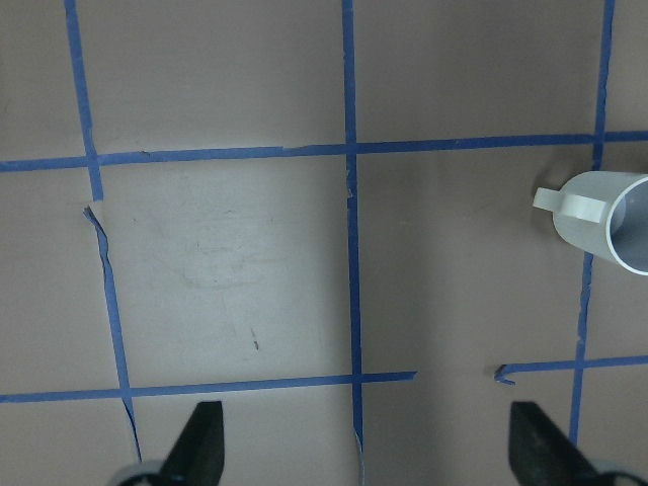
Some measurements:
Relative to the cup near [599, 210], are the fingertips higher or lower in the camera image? In the camera image, the fingertips appear lower than the cup near [599, 210].
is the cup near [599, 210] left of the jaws No
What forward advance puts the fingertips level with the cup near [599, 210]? I'd say 22.7 cm.
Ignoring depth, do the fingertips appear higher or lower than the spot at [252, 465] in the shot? In the shot, the fingertips appear higher than the spot at [252, 465].
